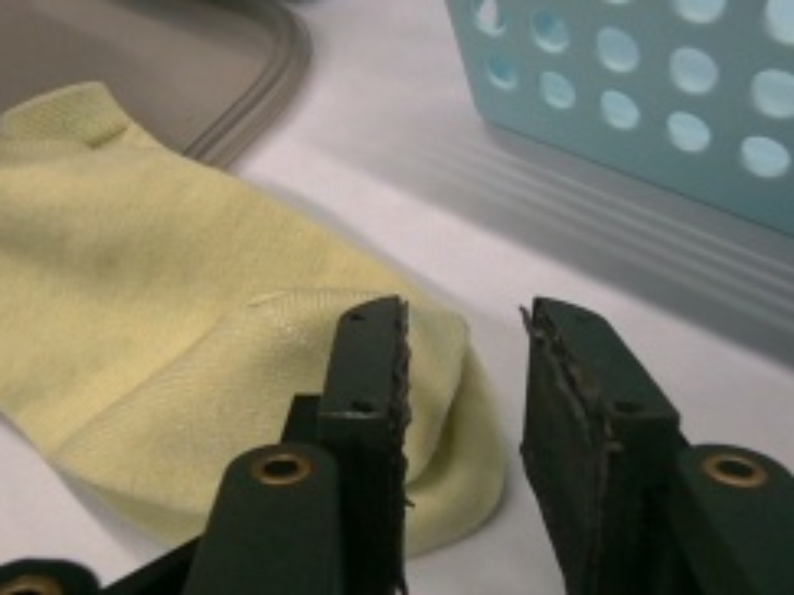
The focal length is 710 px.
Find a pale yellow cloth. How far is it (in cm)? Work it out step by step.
Pixel: (50, 259)
Edges: (39, 445), (211, 171)
Span in the image = √((211 − 39)² + (445 − 171)²) = 324 px
Real span ≈ 7.2 cm
Depth = focal length × real span ÷ span in the image = 710 × 7.2 ÷ 324 = 15.8 cm
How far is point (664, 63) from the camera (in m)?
0.128
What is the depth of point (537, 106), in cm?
16.2
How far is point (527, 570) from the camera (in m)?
0.123
